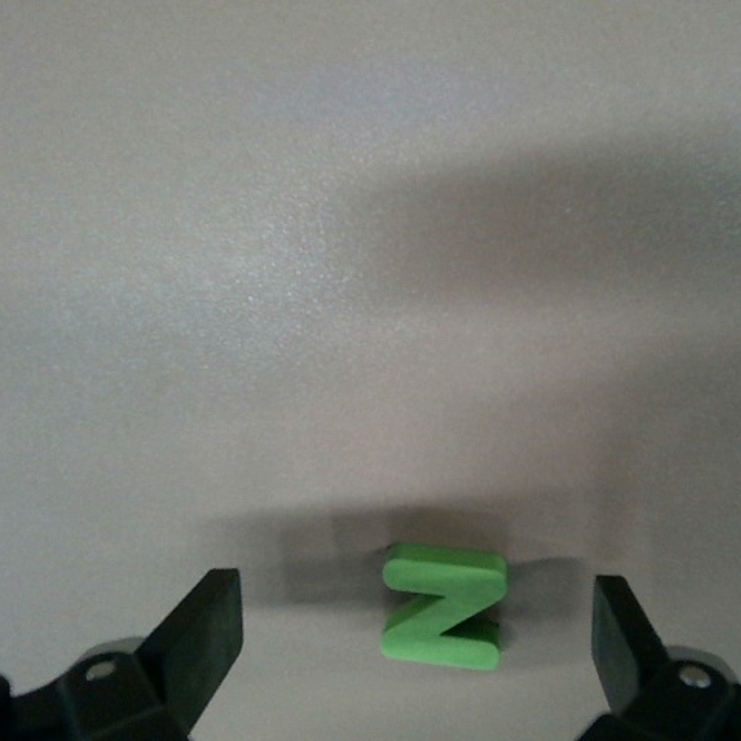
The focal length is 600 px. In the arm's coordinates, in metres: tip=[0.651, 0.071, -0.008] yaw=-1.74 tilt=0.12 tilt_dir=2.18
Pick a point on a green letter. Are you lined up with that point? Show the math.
Green letter: at (446, 607)
Spot straight below the gripper: (418, 603)
Gap right in the picture ~ 0.009 m
Gap up in the picture ~ 0.007 m
Picture right, in the arm's axes = (cos(yaw), sin(yaw)) = (cos(-1.74), sin(-1.74)) = (-0.168, -0.986)
Picture up, in the arm's axes = (-sin(yaw), cos(yaw)) = (0.986, -0.168)
Move = gap right * picture right + gap up * picture up = 0.009 * (-0.168, -0.986) + 0.007 * (0.986, -0.168) = (0.005, -0.010) m
Target = tip + move = (0.651, 0.071) + (0.005, -0.010) = (0.656, 0.061) m
Distance to move = sqrt(0.005**2 + (-0.010)**2) = 0.011 m
Lined up (within 0.02 m)? 0.011 < 0.02, so yes
